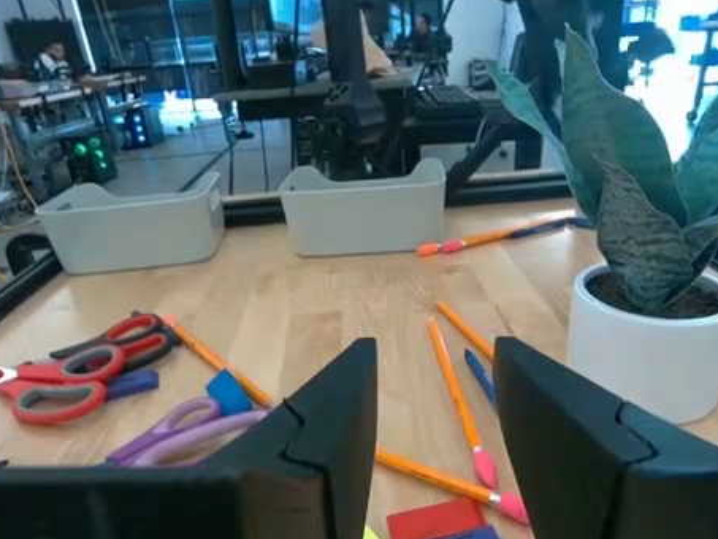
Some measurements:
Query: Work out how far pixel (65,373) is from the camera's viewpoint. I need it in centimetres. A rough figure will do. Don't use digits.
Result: Forty centimetres
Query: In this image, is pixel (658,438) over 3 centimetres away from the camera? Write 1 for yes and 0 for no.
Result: 1
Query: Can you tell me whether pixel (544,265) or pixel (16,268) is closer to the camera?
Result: Pixel (544,265)
